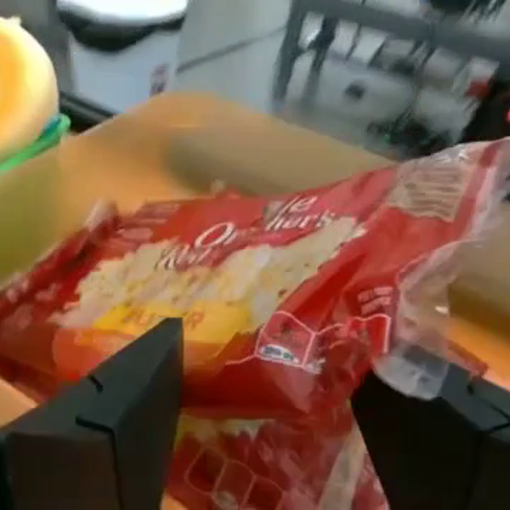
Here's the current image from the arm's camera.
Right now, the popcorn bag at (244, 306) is 0.9 centimetres from the gripper tips.
